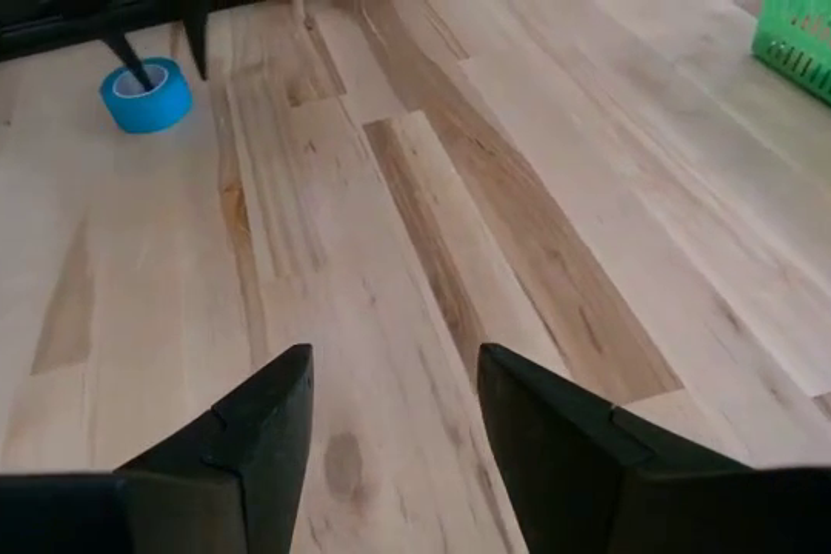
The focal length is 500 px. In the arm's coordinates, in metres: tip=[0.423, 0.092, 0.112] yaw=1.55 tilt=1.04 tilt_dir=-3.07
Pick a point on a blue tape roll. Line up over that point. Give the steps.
Blue tape roll: at (146, 113)
Spot straight below the gripper: (430, 502)
Error right in the image ≈ -0.177 m
Error up in the image ≈ 0.262 m
Image right, in the arm's axes = (cos(yaw), sin(yaw)) = (cos(1.55), sin(1.55)) = (0.021, 1.000)
Image up, in the arm's axes = (-sin(yaw), cos(yaw)) = (-1.000, 0.021)
Move = error right × image right + error up × image up = -0.177 × (0.021, 1.000) + 0.262 × (-1.000, 0.021) = (-0.266, -0.171) m
New position = tip + move = (0.423, 0.092) + (-0.266, -0.171) = (0.157, -0.079) m
Length of the move = √((-0.266)² + (-0.171)²) = 0.316 m
Lined up to begin with (within 0.02 m)? 0.316 ≥ 0.02, so no
